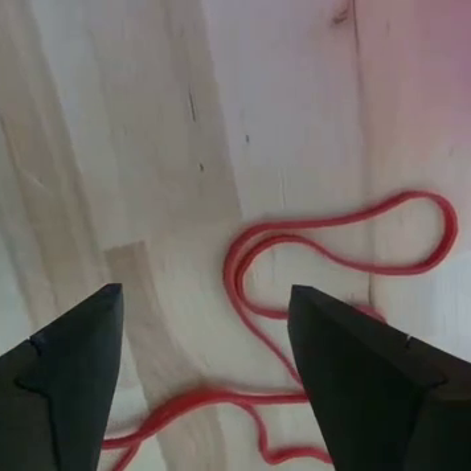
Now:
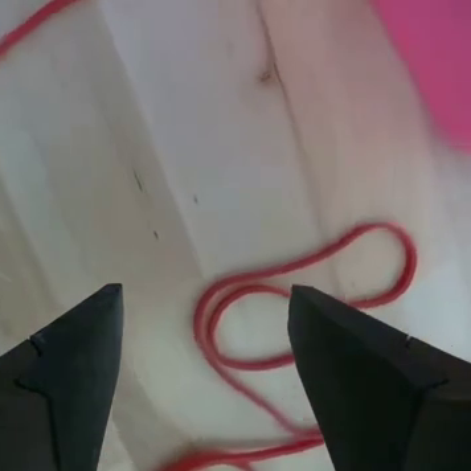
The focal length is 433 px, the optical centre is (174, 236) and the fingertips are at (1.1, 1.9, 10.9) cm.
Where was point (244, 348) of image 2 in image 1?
[269, 296]
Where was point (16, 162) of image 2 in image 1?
[72, 74]
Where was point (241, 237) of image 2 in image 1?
[286, 184]
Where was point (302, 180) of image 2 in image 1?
[357, 135]
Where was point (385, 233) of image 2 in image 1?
[429, 203]
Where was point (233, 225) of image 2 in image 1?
[280, 171]
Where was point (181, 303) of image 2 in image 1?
[215, 241]
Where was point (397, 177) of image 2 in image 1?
[454, 148]
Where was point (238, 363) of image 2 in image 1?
[261, 310]
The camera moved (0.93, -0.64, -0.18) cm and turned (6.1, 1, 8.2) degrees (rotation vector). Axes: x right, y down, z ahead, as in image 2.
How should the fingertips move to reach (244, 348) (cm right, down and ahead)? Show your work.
Match in image 1: (269, 296)
Lens distortion: small
Without the rotation = (269, 296) rotated by (-6.1, -1, -8.2) degrees = (274, 329)
Disparity in x = 274 − 244 = 30 px
Pixels from centre = 274 − 174 = 100 px
Depth = (focal length × move right − pixels from centre × move ahead) / disparity = (433 × 0.93 − 100 × (-0.18)) / 30 = (402.69 − (-18)) / 30 = 420.69 / 30 = 14.0 cm
Right of the camera = (x − centre x) × depth / focal length = (244 − 174) × 14.0 / 433 = 2.3 cm
Down from the camera = (y − centre y) × depth / focal length = (348 − 236) × 14.0 / 433 = 3.6 cm
Offset = (right, down, depth) − fingertips = (2.3, 3.6, 14.0) − (1.1, 1.9, 10.9) = (1.2, 1.7, 3.1) cm
Would the fingertips close on that exact spot? no
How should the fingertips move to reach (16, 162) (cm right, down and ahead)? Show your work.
Match in image 1: (72, 74)
Lens distortion: small
Without the rotation = (72, 74) rotated by (-6.1, -1, -8.2) degrees = (49, 140)
Disparity in x = 49 − 16 = 33 px
Pixels from centre = 49 − 174 = -125 px
Depth = (focal length × move right − pixels from centre × move ahead) / disparity = (433 × 0.93 − (-125) × (-0.18)) / 33 = (402.69 − 22.5) / 33 = 380.19 / 33 = 11.5 cm
Right of the camera = (x − centre x) × depth / focal length = (16 − 174) × 11.5 / 433 = -4.2 cm
Down from the camera = (y − centre y) × depth / focal length = (162 − 236) × 11.5 / 433 = -2.0 cm
Offset = (right, down, depth) − fingertips = (-4.2, -2.0, 11.5) − (1.1, 1.9, 10.9) = (-5.3, -3.9, 0.6) cm
Would the fingertips close on that exact spot? no
